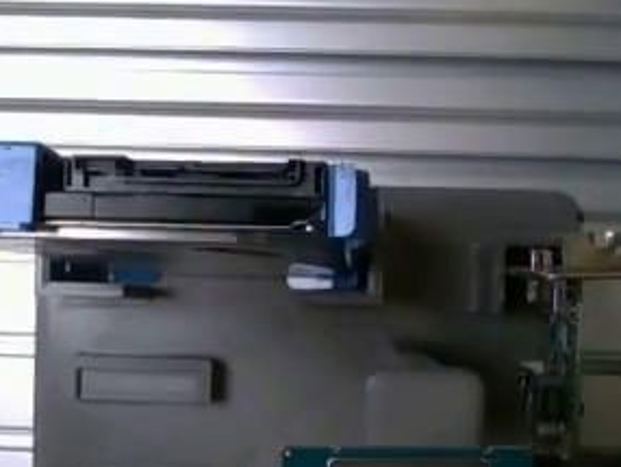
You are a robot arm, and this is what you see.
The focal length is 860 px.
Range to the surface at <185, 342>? 13.2 inches.
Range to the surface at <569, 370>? 10.2 inches.
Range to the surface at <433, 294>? 13.0 inches.
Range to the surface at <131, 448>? 12.9 inches.
